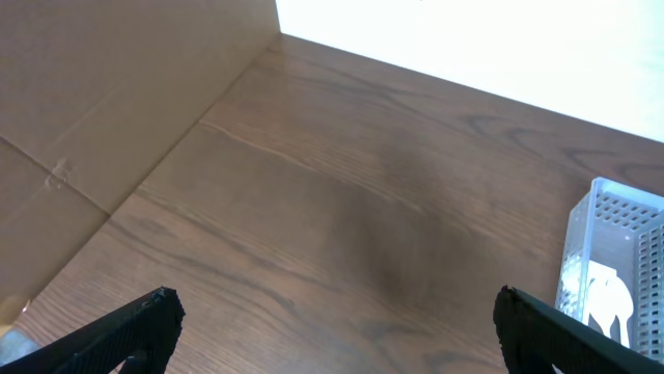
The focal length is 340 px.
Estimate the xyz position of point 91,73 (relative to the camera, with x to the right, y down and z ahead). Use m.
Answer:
(-0.353, -0.166, 0.485)

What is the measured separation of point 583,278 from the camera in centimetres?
43.9

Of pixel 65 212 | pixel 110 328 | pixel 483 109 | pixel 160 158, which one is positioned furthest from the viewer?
pixel 483 109

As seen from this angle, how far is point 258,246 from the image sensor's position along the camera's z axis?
1.860ft

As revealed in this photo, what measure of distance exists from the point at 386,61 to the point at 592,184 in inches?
19.58

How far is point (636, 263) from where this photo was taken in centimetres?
52.2

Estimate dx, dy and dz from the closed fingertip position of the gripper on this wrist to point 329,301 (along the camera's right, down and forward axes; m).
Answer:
(-0.007, 0.141, 0.420)

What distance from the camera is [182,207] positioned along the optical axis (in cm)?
61.3

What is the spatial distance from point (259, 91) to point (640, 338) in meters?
0.790

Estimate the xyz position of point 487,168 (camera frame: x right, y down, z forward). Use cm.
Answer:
(28.9, -3.5, 63.4)

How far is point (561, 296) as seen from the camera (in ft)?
1.595

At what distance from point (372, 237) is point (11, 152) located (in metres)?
0.519

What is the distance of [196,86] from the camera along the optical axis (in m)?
0.685

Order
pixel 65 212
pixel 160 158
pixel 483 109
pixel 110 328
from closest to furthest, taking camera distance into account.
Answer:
pixel 110 328 < pixel 65 212 < pixel 160 158 < pixel 483 109

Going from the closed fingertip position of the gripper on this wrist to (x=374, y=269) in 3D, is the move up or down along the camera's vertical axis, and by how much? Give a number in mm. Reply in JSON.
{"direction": "down", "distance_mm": 98}

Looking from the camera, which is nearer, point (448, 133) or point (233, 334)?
point (233, 334)

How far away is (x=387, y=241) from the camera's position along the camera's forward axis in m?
0.564

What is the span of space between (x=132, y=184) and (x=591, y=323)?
2.593ft

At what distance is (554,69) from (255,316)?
0.698m

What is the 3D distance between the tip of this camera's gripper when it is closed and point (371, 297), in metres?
0.447

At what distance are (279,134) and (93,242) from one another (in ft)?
1.266

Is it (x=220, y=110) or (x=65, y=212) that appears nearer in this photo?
(x=65, y=212)

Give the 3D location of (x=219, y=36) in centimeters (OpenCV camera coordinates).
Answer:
(-23.7, -30.9, 68.9)

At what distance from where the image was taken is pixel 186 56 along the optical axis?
0.630m

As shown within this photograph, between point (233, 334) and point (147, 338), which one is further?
point (233, 334)

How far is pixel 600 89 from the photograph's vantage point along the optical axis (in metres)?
0.633

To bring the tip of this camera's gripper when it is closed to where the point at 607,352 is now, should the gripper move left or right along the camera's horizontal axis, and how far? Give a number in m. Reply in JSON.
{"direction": "right", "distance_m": 0.049}
